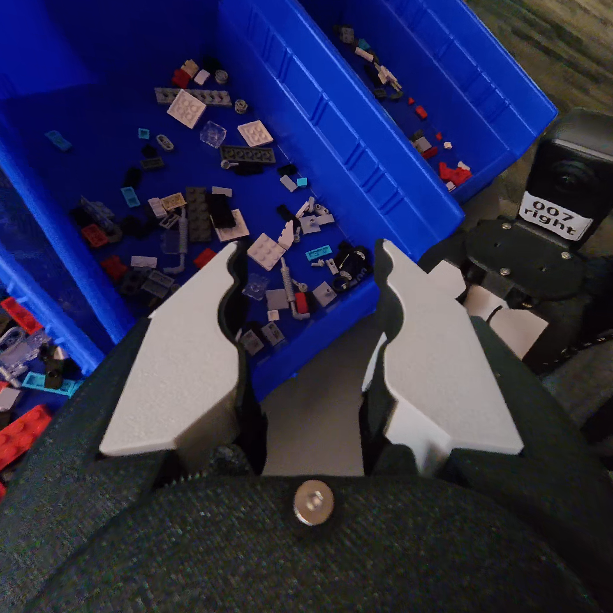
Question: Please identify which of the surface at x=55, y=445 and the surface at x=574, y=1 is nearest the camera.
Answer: The surface at x=55, y=445

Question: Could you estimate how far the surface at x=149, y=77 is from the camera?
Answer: 0.279 m

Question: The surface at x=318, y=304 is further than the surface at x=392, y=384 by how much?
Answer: 0.199 m

